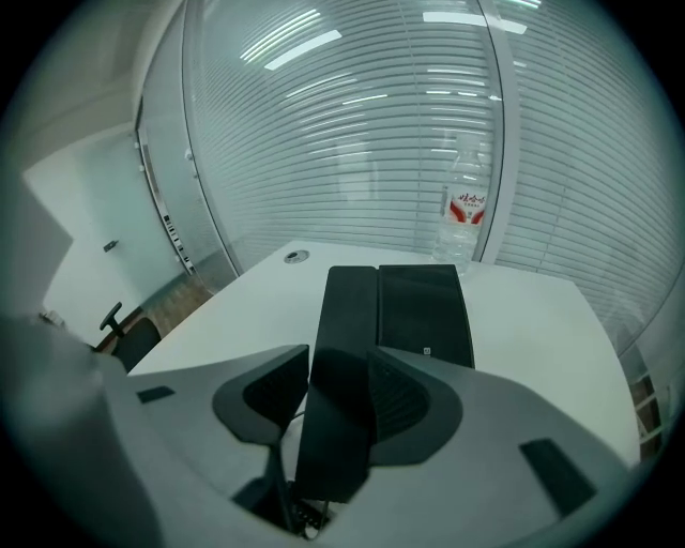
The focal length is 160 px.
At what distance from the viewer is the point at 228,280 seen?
102.8 centimetres

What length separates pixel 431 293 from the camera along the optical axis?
0.410 feet

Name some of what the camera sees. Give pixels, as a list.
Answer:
- black handset (344,364)
- round cable grommet (295,257)
- clear water bottle (465,219)

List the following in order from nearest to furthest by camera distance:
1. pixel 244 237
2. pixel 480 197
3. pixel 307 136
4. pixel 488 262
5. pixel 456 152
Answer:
pixel 480 197 → pixel 456 152 → pixel 488 262 → pixel 307 136 → pixel 244 237

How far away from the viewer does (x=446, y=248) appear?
22.3cm

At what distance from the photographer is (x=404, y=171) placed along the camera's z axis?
0.305m

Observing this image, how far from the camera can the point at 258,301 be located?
0.916ft

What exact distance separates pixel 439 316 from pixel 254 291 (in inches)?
12.53

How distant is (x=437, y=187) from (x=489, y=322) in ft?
0.904

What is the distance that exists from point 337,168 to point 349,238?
0.615 ft

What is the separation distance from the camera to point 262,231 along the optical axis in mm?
593

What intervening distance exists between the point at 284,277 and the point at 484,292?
386 mm

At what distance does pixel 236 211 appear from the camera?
59.1 cm

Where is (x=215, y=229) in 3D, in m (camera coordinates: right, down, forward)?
(-0.669, -0.216, 0.707)

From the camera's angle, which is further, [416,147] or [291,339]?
[416,147]

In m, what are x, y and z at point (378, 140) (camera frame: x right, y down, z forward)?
(0.075, -0.278, 0.287)

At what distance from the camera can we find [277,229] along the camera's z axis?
55.3 centimetres

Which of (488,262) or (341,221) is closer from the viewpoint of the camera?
(488,262)
